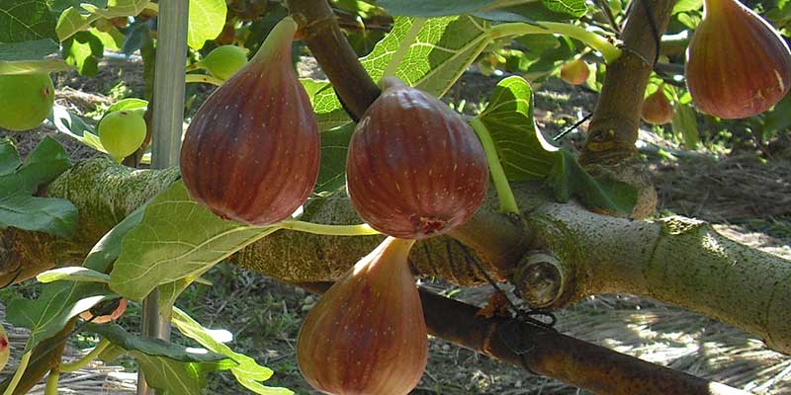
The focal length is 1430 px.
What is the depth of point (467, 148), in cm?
53.3
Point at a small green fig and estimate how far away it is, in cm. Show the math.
Pixel: (122, 132)
Edge pixels: (109, 153), (136, 111)
Span in the image = √((136 - 109)² + (153 - 111)²) = 50 px
Physical span ≈ 3.0 cm
Depth = focal length · physical span / span in the image = 1430 · 3.0 / 50 = 85.8 cm
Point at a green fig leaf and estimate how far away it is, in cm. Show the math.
Pixel: (175, 244)
Edge pixels: (110, 274), (272, 226)
Span in the image = √((272 - 110)² + (274 - 226)²) = 169 px
Physical span ≈ 8.0 cm
Depth = focal length · physical span / span in the image = 1430 · 8.0 / 169 = 67.7 cm
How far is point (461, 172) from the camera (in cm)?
53.0
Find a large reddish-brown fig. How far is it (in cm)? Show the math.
Pixel: (254, 140)
Edge pixels: (234, 219), (286, 18)
Span in the image = √((286 - 234)² + (219 - 18)²) = 208 px
Physical span ≈ 7.8 cm
Depth = focal length · physical span / span in the image = 1430 · 7.8 / 208 = 53.6 cm
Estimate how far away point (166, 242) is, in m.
0.676
